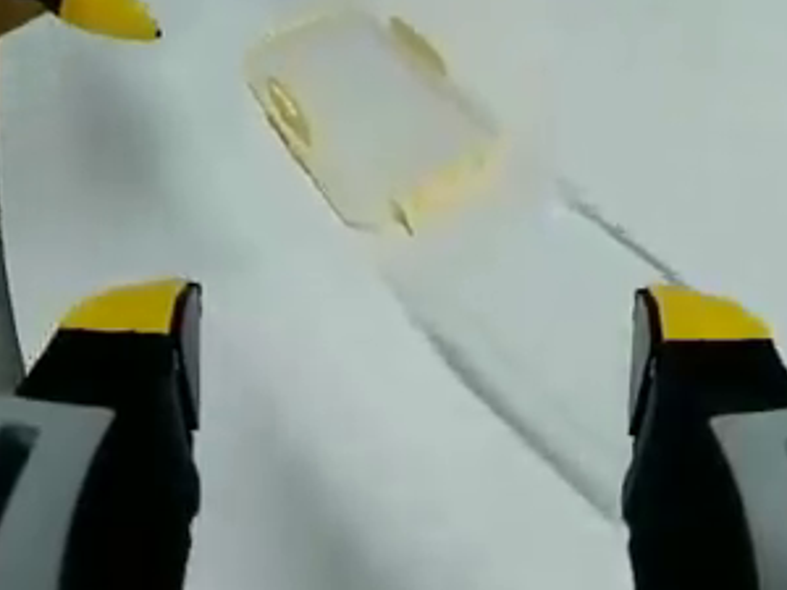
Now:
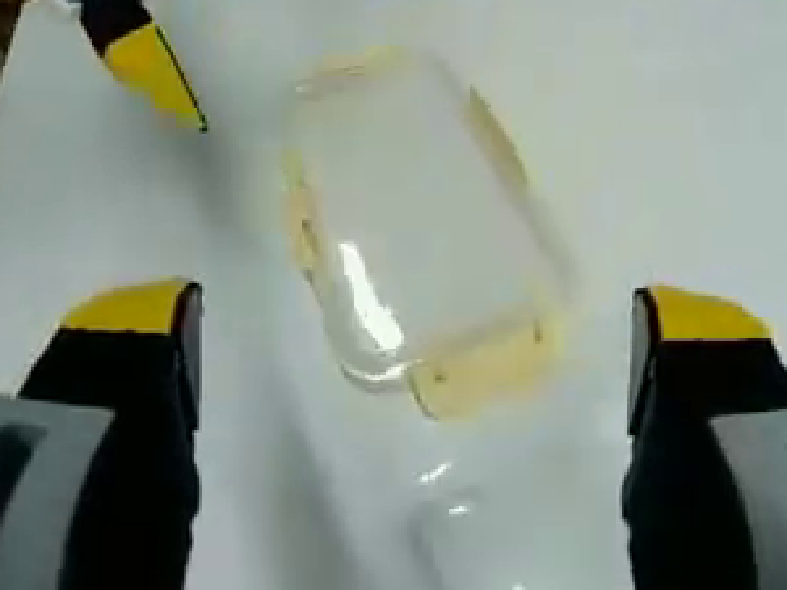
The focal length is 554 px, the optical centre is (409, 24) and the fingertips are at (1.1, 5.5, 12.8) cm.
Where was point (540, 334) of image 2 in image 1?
[480, 161]
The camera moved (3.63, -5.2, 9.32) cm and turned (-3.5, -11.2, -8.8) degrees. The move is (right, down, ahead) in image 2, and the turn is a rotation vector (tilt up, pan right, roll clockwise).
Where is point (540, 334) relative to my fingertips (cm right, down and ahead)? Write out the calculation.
Match in image 1: (480, 161)
Lens distortion: too large to triangulate
Estimated depth ≈ 19.5 cm
Right of the camera ≈ 5.3 cm
Down from the camera ≈ 12.6 cm
Offset = (right, down, depth) - fingertips = (5.3, 12.6, 19.5) - (1.1, 5.5, 12.8) = (4.2, 7.1, 6.7) cm
Would closing now pinch that exact spot? no
